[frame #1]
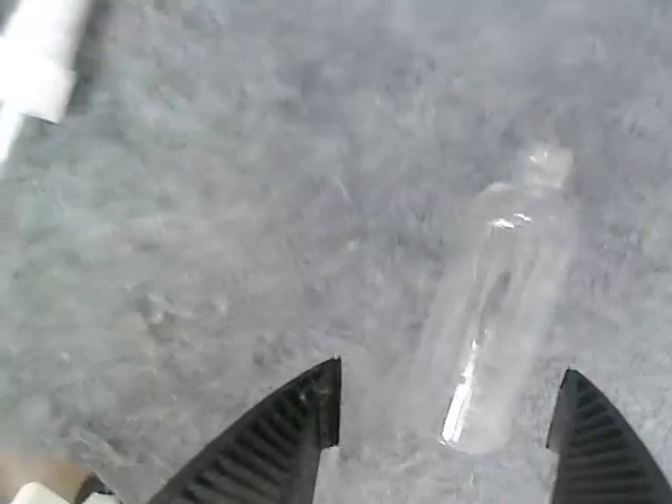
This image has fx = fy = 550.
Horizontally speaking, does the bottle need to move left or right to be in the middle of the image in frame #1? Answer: left
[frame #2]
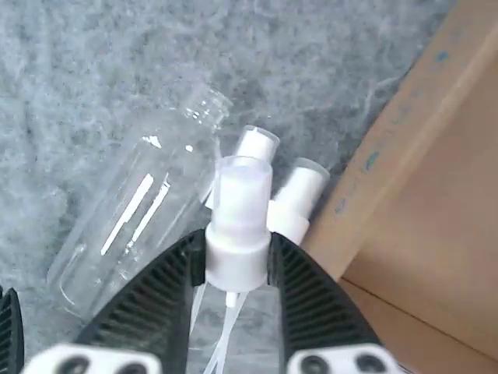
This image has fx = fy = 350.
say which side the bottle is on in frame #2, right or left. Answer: left
